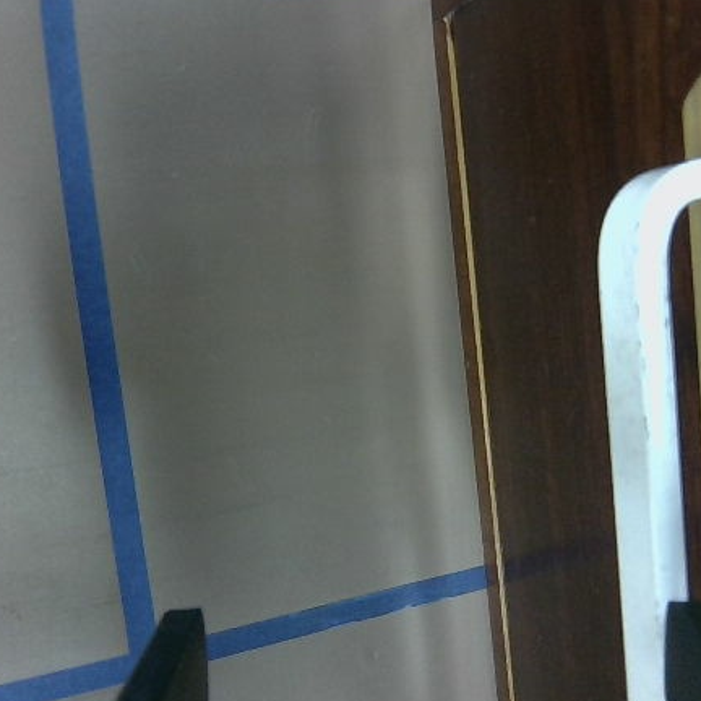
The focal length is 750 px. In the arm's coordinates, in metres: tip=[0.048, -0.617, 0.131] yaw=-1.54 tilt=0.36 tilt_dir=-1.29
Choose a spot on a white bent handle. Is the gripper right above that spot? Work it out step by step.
White bent handle: pixel (643, 215)
Where the gripper would land: (288, 497)
Gap right in the image ≈ 0.033 m
Gap up in the image ≈ 0.083 m
Image right, in the arm's axes = (cos(yaw), sin(yaw)) = (cos(-1.54), sin(-1.54)) = (0.031, -1.000)
Image up, in the arm's axes = (-sin(yaw), cos(yaw)) = (1.000, 0.031)
Move = gap right × image right + gap up × image up = 0.033 × (0.031, -1.000) + 0.083 × (1.000, 0.031) = (0.084, -0.030) m
Goal = tip + move = (0.048, -0.617) + (0.084, -0.030) = (0.132, -0.647) m
Distance to move = √(0.084² + (-0.030)²) = 0.089 m
Lined up (within 0.02 m)? 0.089 ≥ 0.02, so no
